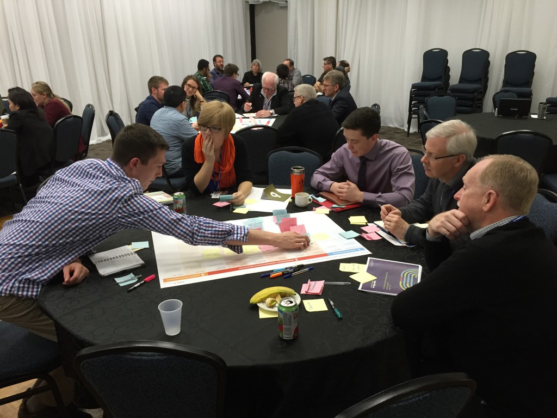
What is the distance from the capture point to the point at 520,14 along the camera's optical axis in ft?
23.1

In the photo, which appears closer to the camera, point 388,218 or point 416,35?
point 388,218

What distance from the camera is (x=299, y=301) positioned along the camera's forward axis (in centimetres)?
141

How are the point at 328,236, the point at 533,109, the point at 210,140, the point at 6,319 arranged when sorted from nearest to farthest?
the point at 6,319, the point at 328,236, the point at 210,140, the point at 533,109

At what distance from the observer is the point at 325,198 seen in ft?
8.54

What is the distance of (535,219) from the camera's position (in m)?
2.10

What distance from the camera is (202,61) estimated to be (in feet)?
25.5

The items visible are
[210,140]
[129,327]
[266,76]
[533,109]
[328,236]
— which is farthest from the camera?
[533,109]

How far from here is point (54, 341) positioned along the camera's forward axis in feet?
5.92

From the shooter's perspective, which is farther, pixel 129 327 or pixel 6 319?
pixel 6 319

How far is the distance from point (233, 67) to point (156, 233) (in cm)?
590

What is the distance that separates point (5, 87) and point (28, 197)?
139 inches

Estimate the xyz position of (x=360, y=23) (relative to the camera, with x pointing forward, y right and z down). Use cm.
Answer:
(899, 181, -407)

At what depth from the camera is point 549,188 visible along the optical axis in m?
3.72

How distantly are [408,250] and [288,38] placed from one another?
9574 millimetres

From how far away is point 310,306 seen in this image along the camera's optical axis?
5.01ft

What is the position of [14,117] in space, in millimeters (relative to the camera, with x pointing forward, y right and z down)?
(4371, -2822, -980)

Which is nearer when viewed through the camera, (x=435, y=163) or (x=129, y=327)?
(x=129, y=327)

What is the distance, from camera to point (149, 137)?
76.0 inches

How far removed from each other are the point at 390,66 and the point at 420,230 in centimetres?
767

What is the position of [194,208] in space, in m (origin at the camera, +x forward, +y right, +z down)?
(2.50, -0.51, 0.00)

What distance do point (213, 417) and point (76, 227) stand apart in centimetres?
95

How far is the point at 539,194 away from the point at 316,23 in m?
8.72
